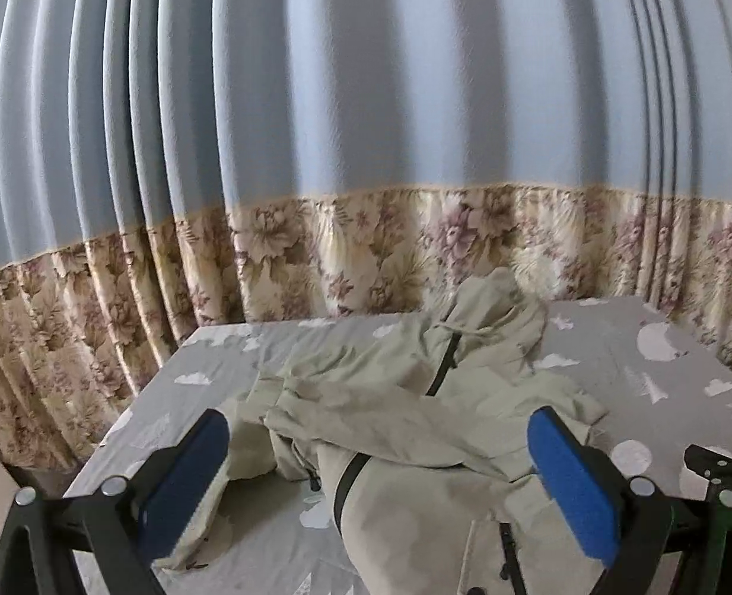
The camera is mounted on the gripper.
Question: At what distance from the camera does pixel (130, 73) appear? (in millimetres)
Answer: 562mm

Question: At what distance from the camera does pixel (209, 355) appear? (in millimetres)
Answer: 649mm

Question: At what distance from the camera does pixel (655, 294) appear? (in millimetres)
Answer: 741mm

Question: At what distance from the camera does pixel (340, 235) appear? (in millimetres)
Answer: 701mm

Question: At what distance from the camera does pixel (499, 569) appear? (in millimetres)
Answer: 217mm

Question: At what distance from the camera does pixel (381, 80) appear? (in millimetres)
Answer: 640mm

